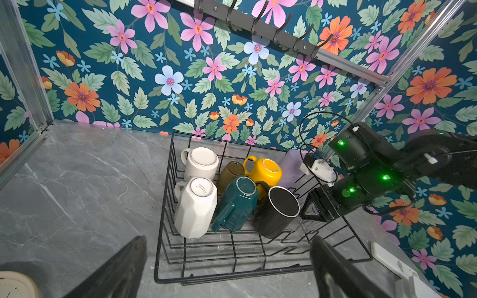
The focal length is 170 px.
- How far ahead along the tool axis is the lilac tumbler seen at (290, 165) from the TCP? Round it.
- 36 centimeters.
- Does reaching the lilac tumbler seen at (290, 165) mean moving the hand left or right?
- Right.
